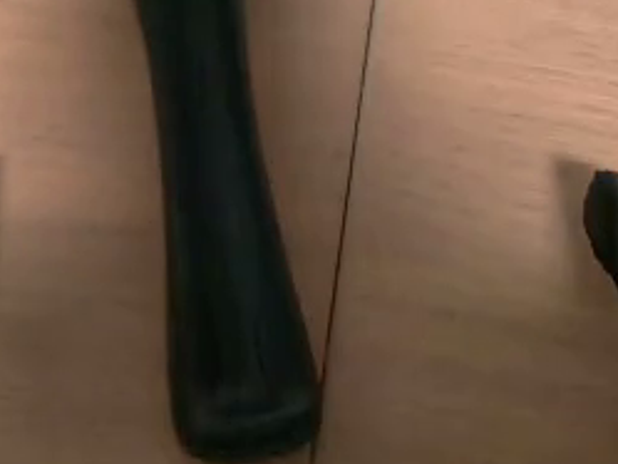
1. In this picture, how far from the camera is pixel <606, 457>?
1: 0.046m 2: 0.081m 3: 0.259m 4: 0.145m
4: 0.145m
2. Find the distance between pixel <209, 236> and the camera.
1: 0.302m 2: 0.138m
2: 0.138m
3. Let me check the distance from pixel <241, 358> to pixel <251, 147>.
1: 0.038m 2: 0.026m
1: 0.038m
